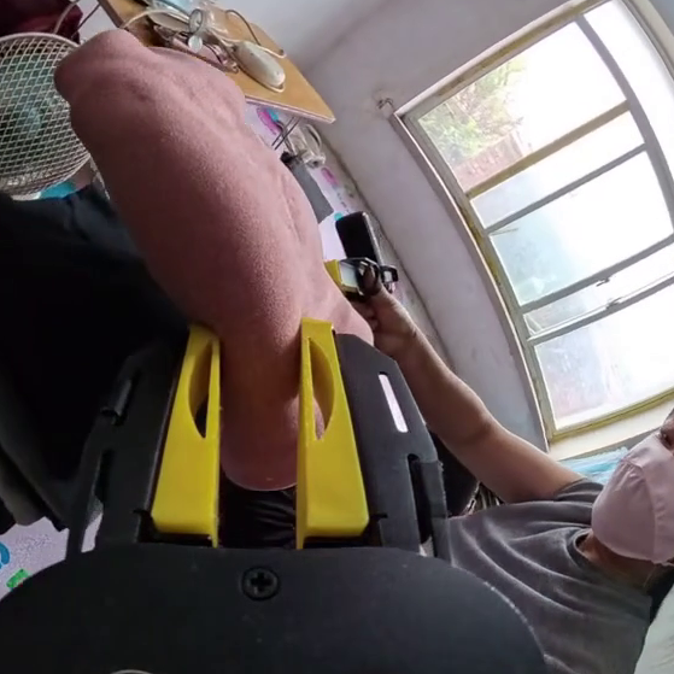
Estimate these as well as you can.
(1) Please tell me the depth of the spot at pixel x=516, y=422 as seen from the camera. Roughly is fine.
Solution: 3.0 m
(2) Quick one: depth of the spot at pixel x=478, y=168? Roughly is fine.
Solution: 2.4 m
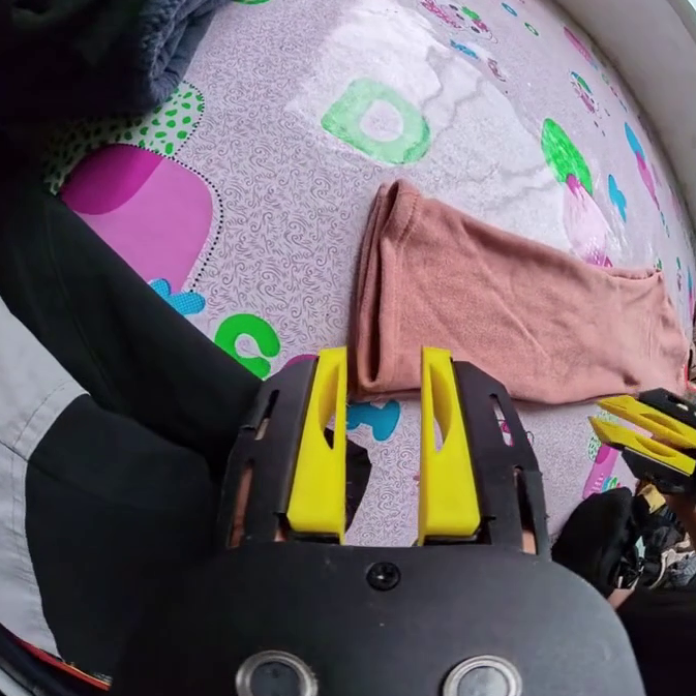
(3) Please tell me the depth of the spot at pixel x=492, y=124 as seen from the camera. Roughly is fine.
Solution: 0.3 m
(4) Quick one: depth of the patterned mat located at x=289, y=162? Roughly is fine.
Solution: 0.2 m
